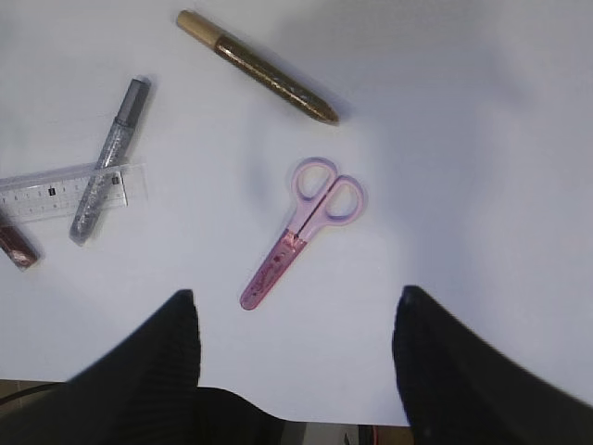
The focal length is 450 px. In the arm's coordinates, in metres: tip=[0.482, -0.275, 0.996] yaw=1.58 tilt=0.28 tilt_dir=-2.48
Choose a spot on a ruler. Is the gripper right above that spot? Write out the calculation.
Ruler: at (35, 197)
Going straight down, the gripper lands at: (338, 183)
Offset right in the image ≈ -0.221 m
Offset up in the image ≈ -0.013 m
Image right, in the arm's axes = (cos(yaw), sin(yaw)) = (cos(1.58), sin(1.58)) = (-0.009, 1.000)
Image up, in the arm's axes = (-sin(yaw), cos(yaw)) = (-1.000, -0.009)
Move = offset right · image right + offset up · image up = -0.221 · (-0.009, 1.000) + (-0.013) · (-1.000, -0.009) = (0.015, -0.221) m
New position = tip + move = (0.482, -0.275) + (0.015, -0.221) = (0.497, -0.496) m
Distance to move = √(0.015² + (-0.221)²) = 0.222 m
Lined up (within 0.02 m)? 0.222 ≥ 0.02, so no
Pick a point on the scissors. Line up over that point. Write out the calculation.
Scissors: at (311, 217)
Going straight down, the gripper lands at: (338, 183)
Offset right in the image ≈ -0.018 m
Offset up in the image ≈ -0.024 m
Image right, in the arm's axes = (cos(yaw), sin(yaw)) = (cos(1.58), sin(1.58)) = (-0.009, 1.000)
Image up, in the arm's axes = (-sin(yaw), cos(yaw)) = (-1.000, -0.009)
Move = offset right · image right + offset up · image up = -0.018 · (-0.009, 1.000) + (-0.024) · (-1.000, -0.009) = (0.024, -0.018) m
New position = tip + move = (0.482, -0.275) + (0.024, -0.018) = (0.506, -0.293) m
Distance to move = √(0.024² + (-0.018)²) = 0.030 m
Lined up before moving (within 0.02 m)? 0.030 ≥ 0.02, so no
